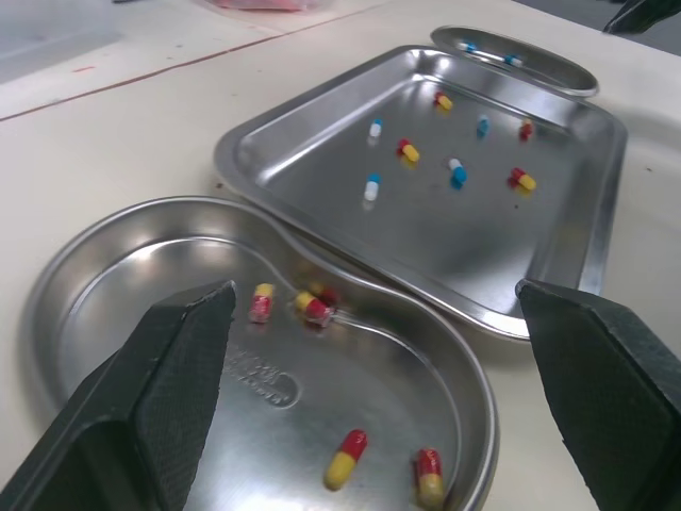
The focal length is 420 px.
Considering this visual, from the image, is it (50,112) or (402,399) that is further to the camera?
(50,112)

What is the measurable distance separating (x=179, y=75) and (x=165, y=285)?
21.0 cm

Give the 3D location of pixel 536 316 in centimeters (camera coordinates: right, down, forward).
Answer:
(4.3, 1.3, 9.2)

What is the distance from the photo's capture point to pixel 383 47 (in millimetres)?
434

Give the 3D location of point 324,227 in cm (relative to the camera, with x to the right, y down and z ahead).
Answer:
(-0.9, -1.4, 19.2)

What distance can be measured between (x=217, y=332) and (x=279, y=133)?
196 mm

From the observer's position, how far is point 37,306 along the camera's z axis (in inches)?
5.64

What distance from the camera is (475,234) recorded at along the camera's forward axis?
24.3cm

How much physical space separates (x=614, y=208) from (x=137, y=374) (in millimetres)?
264

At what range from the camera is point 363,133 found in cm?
30.3

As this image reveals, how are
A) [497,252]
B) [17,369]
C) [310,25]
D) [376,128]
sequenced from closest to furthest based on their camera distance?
1. [17,369]
2. [497,252]
3. [376,128]
4. [310,25]

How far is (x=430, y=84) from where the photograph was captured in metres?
0.391

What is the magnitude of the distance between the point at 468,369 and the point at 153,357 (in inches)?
4.76

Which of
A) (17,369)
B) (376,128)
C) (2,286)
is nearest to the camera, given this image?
(17,369)

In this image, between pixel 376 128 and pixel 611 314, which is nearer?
pixel 611 314

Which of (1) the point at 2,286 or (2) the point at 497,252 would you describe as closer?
(1) the point at 2,286

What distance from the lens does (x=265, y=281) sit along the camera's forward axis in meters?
0.189

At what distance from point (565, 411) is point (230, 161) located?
0.185 metres

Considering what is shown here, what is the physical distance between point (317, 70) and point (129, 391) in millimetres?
356

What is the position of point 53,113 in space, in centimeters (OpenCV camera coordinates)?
(-17.8, -8.9, 25.5)

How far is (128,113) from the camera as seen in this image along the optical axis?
26.7 cm

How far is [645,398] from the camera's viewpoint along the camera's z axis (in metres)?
0.060

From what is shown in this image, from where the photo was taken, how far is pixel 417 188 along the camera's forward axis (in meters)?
0.266
